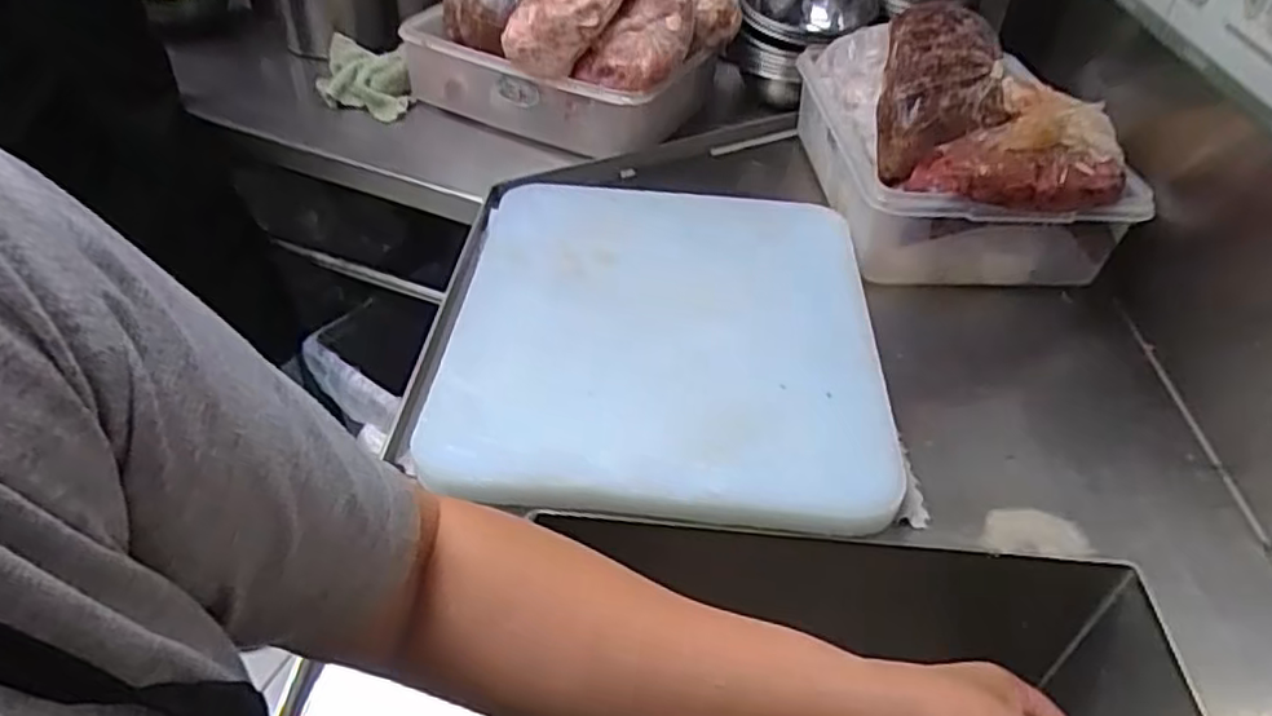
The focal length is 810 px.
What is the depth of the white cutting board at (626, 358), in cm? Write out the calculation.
Edge pixels: (413, 425), (904, 469)
Actual size ≈ 42.0 cm
Size in the image = sqrt((904 - 413)^2 + (469 - 425)^2) = 493 px
Distance from the camera = focal length * actual size / size in the image = 810 * 42.0 / 493 = 69.0 cm
